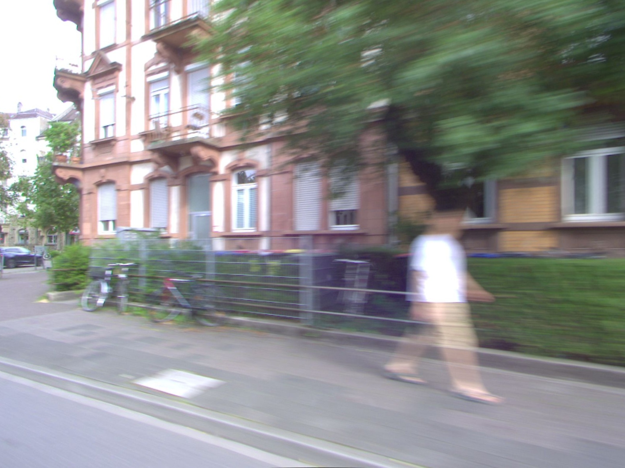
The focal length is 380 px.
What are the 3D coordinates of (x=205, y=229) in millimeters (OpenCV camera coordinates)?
(-3774, -162, 13585)

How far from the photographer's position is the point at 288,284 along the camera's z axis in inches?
242

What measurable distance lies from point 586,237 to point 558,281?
16.7 ft

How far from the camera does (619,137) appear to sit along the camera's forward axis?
313 inches

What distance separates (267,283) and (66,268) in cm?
724

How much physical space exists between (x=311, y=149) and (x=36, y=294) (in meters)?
10.1

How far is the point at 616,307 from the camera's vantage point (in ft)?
12.2

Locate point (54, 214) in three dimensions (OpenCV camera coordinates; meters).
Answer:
(-13.97, -1.01, 20.94)

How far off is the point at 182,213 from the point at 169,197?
87cm

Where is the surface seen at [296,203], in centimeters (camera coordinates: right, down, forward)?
(-47, -87, 1151)

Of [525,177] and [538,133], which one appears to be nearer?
[538,133]

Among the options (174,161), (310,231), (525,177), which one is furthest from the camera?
(174,161)

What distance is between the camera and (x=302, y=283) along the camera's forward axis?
6.26 meters

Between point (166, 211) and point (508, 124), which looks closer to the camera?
point (508, 124)

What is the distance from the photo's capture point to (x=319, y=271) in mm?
6400

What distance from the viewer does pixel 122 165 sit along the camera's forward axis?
15314 millimetres

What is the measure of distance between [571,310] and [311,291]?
350cm

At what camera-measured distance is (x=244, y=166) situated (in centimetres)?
1254

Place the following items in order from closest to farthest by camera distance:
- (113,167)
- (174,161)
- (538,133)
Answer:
(538,133)
(174,161)
(113,167)

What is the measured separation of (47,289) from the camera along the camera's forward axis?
12.3 meters

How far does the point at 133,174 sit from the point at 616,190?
15.4 meters

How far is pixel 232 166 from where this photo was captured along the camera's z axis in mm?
12767

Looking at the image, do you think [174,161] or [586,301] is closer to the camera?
[586,301]
